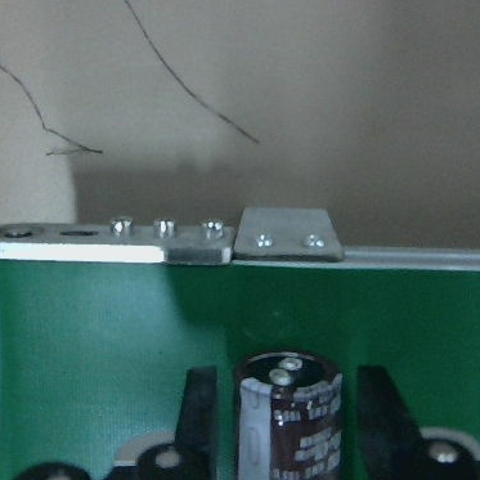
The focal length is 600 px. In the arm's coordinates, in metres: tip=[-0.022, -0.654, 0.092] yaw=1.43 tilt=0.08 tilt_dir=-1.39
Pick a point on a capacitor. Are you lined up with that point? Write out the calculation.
Capacitor: at (290, 439)
Going straight down, the gripper lands at: (285, 402)
Offset right in the picture: about 0.001 m
Offset up in the picture: about -0.003 m
Picture right, in the arm's axes = (cos(yaw), sin(yaw)) = (cos(1.43), sin(1.43)) = (0.140, 0.990)
Picture up, in the arm's axes = (-sin(yaw), cos(yaw)) = (-0.990, 0.140)
Move = offset right * picture right + offset up * picture up = 0.001 * (0.140, 0.990) + (-0.003) * (-0.990, 0.140) = (0.003, 0.001) m
New position = tip + move = (-0.022, -0.654) + (0.003, 0.001) = (-0.019, -0.653) m
Length of the move = sqrt(0.003^2 + 0.001^2) = 0.003 m
Lined up (within 0.02 m)? 0.003 < 0.02, so yes
